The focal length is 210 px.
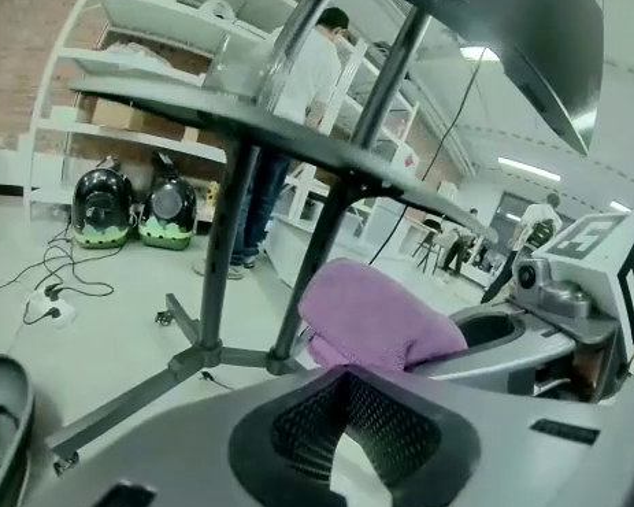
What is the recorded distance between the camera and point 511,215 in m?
3.776

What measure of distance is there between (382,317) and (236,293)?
39.49 inches

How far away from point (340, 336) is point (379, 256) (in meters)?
0.867

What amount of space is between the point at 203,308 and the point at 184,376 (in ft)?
0.597

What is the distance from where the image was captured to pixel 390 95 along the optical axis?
33.5cm

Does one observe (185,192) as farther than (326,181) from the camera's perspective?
No

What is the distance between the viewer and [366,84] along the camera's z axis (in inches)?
72.60

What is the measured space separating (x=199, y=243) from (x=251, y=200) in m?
0.571

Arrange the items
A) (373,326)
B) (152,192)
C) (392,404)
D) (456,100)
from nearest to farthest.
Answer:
1. (392,404)
2. (373,326)
3. (152,192)
4. (456,100)

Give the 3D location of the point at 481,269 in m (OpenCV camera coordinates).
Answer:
(4.006, 0.345, 4.148)

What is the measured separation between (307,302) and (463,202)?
5781mm

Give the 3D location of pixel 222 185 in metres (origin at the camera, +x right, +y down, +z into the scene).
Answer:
(-0.172, -0.124, 0.358)

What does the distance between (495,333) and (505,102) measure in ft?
12.249

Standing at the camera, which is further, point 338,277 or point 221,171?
point 221,171

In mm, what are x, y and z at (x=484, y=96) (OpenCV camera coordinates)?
(2314, -2332, 2019)

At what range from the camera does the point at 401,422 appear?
0.190ft

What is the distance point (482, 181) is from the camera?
412.8cm

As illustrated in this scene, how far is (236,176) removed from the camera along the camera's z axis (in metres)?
0.353

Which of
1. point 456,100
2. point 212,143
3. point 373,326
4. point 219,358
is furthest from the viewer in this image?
point 456,100

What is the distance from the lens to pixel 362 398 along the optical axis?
0.272 ft

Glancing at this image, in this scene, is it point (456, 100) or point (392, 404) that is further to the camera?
point (456, 100)

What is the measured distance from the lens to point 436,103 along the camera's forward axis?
2.464m

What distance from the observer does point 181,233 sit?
111.3 centimetres
